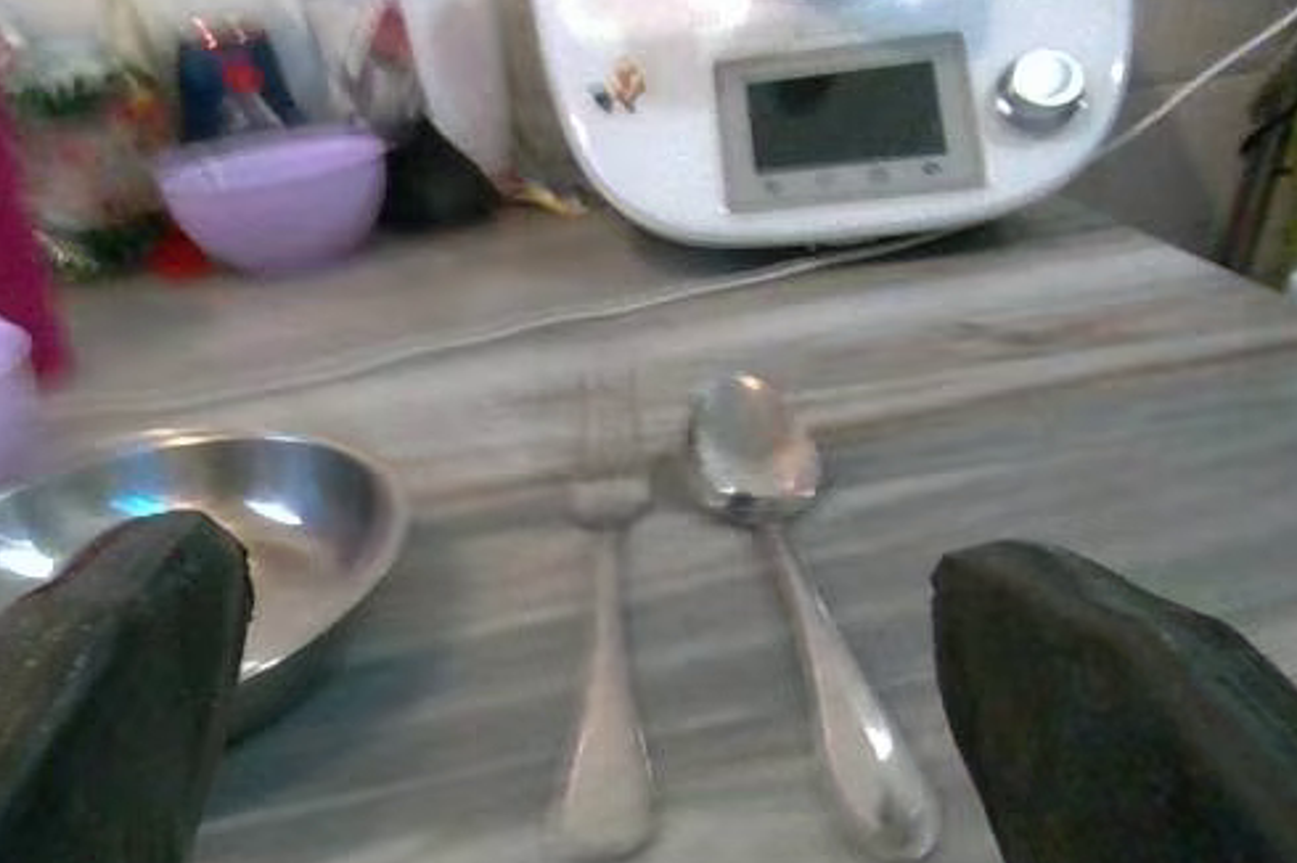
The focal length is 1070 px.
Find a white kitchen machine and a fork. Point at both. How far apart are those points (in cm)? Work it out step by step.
White kitchen machine: at (837, 41), depth ~ 53.2 cm
Fork: at (604, 679), depth ~ 26.3 cm
Offset in the image plane ~ 30.6 cm
Depth offset = 53.2 - 26.3 = 26.9 cm
Distance = sqrt(offset in the image plane**2 + depth offset**2) = sqrt(30.6**2 + 26.9**2) = 40.7 cm
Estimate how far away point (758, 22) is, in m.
0.542
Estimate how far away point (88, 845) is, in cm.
6.7
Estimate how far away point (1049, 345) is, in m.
0.410
